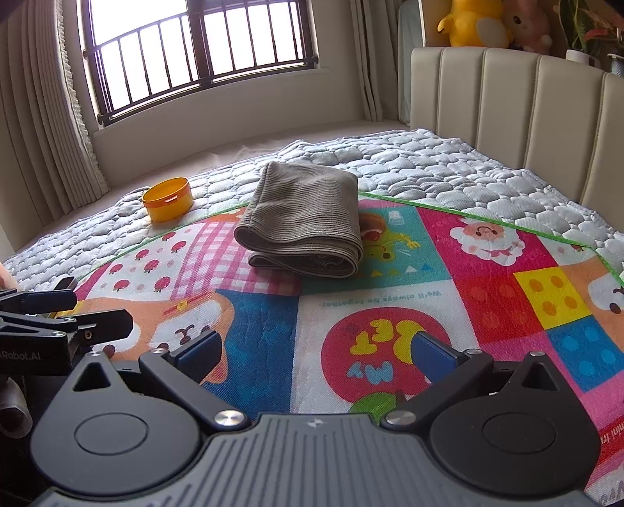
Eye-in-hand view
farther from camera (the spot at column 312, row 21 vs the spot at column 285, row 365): The spot at column 312, row 21.
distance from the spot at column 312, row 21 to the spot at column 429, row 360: 191 cm.
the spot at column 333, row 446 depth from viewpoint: 5 cm.
